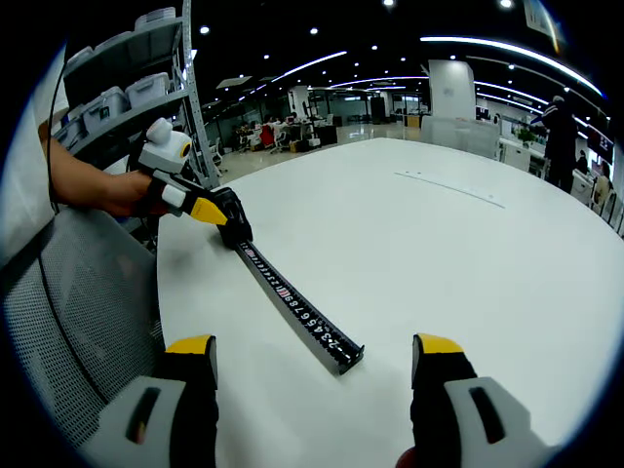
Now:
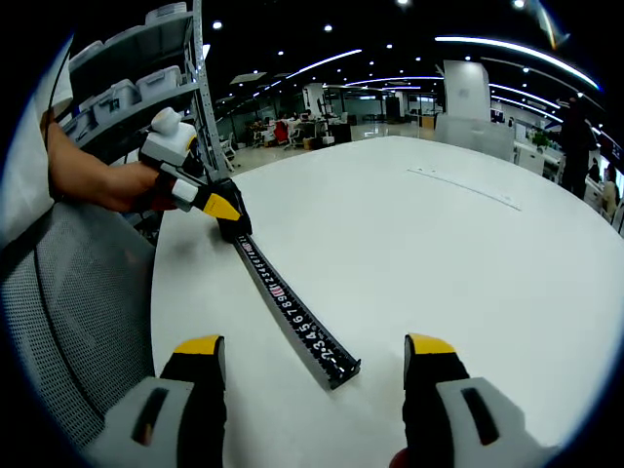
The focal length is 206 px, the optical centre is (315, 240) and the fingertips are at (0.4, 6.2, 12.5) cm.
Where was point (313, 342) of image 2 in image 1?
[321, 335]
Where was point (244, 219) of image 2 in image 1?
[244, 227]
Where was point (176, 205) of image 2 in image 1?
[170, 210]
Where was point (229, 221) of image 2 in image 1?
[224, 227]
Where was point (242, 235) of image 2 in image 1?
[243, 242]
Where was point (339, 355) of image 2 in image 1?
[344, 344]
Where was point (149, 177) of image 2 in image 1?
[142, 184]
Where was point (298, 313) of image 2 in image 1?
[305, 310]
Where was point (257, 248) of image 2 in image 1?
[260, 253]
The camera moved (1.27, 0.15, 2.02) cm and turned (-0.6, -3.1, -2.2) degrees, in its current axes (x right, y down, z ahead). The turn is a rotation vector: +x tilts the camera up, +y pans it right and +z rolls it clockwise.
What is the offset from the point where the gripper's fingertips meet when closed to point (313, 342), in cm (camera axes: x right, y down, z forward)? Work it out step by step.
Same point in image 1: (321, 335)
Lens distortion: small
With the camera's turn undone = (321, 335) rotated by (0.6, 3.1, 2.2) degrees = (329, 333)
Parallax in x = 329 - 313 = 16 px
Pixels from centre = 329 - 315 = 14 px
Depth = (focal length × move right - pixels from centre × move ahead) / parallax = (206 × 1.27 - 14 × 2.02) / 16 = (261.62 - 28.28) / 16 = 233.34 / 16 = 14.6 cm
Right of the camera ≈ -0.2 cm
Down from the camera ≈ 7.9 cm
Offset = (right, down, depth) - fingertips = (-0.2, 7.9, 14.6) - (0.4, 6.2, 12.5) = (-0.6, 1.7, 2.1) cm
Would closing now pinch that exact spot? no
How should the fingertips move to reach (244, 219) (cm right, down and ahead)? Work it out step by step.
Same point in image 1: (244, 227)
Lens distortion: small
With the camera's turn undone = (244, 227) rotated by (0.6, 3.1, 2.2) degrees = (257, 223)
Parallax in x = 257 - 244 = 13 px
Pixels from centre = 257 - 315 = -58 px
Depth = (focal length × move right - pixels from centre × move ahead) / parallax = (206 × 1.27 - (-58) × 2.02) / 13 = (261.62 - (-117.16)) / 13 = 378.78 / 13 = 29.1 cm
Right of the camera ≈ -10.6 cm
Down from the camera ≈ -3.1 cm
Offset = (right, down, depth) - fingertips = (-10.6, -3.1, 29.1) - (0.4, 6.2, 12.5) = (-11.0, -9.3, 16.6) cm
Would closing now pinch that exact spot? no
